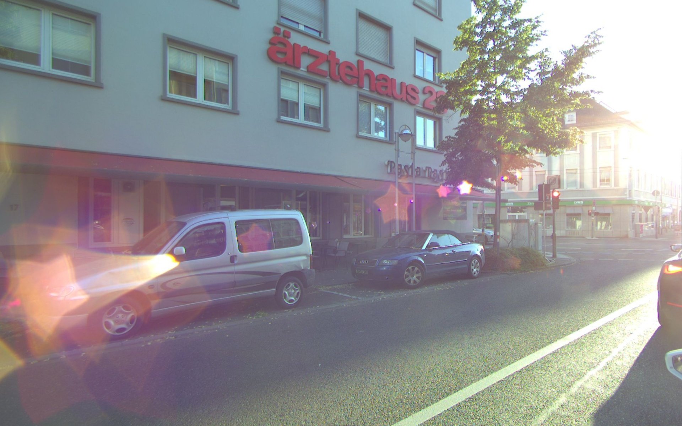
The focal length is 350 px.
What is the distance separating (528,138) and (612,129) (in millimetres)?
33498

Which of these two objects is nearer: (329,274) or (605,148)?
(329,274)

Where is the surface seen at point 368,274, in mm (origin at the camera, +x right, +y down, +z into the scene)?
(589, 1336, 8174)

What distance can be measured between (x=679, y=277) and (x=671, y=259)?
23cm

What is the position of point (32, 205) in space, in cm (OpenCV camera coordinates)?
(-676, -21, 760)

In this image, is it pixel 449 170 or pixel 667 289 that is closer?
pixel 667 289

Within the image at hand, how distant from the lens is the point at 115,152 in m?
8.41

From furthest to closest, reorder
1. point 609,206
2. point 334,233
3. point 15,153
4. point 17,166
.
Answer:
point 609,206 → point 334,233 → point 15,153 → point 17,166

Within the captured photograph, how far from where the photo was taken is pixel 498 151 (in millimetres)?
13063

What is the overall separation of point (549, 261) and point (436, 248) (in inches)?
264

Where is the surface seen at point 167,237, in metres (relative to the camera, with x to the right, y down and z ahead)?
(-2.59, 0.31, 5.16)

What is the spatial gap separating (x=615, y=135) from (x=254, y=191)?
4017 cm

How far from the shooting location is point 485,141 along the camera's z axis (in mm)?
13148

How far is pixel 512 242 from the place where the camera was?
14.2 meters

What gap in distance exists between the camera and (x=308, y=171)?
467 inches

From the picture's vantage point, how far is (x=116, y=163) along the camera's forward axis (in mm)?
7528

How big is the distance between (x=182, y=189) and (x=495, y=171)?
31.8ft

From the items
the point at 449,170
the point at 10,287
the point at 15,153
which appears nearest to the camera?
the point at 15,153

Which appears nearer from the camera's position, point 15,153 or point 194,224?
point 194,224

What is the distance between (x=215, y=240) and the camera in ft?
19.5

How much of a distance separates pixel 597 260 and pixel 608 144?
29.7 metres

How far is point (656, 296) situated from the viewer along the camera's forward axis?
456 centimetres

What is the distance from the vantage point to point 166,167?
8.10 m
